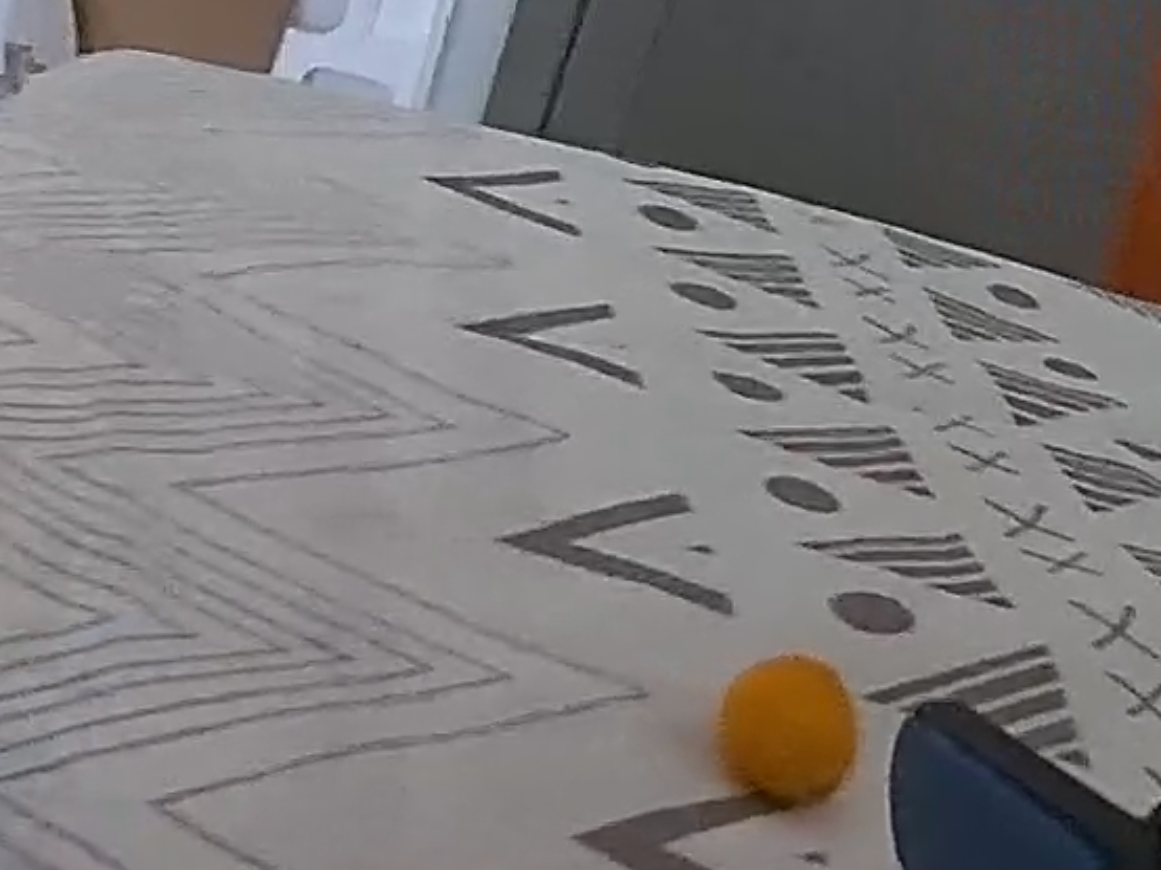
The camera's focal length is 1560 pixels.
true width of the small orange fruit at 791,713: 24 millimeters
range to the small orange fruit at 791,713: 251 millimeters
